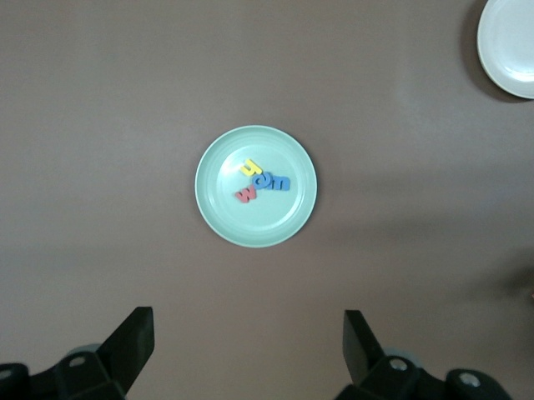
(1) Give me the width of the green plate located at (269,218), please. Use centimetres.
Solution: Approximately 19.9 cm.
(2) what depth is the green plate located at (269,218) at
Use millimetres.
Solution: Approximately 553 mm.
